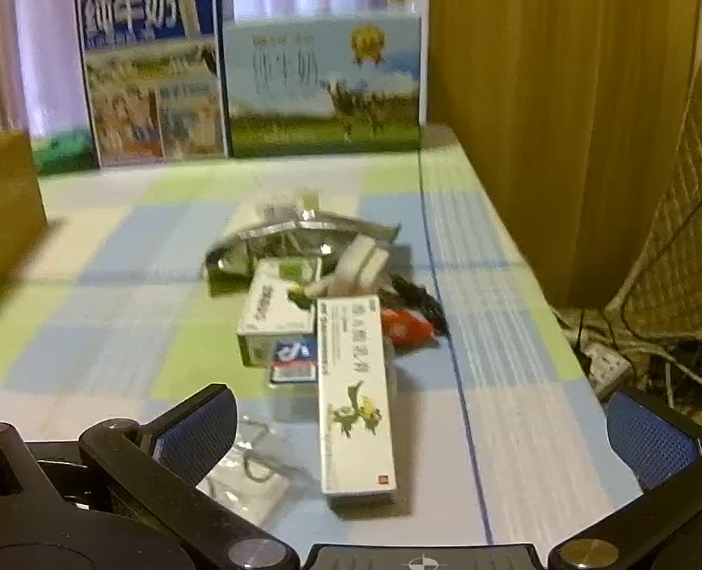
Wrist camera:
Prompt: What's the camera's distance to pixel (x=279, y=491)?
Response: 12.7in.

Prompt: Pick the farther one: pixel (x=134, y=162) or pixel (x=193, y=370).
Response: Pixel (x=134, y=162).

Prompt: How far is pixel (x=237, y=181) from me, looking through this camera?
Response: 29.7in.

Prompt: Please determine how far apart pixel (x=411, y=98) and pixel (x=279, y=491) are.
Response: 23.6in.

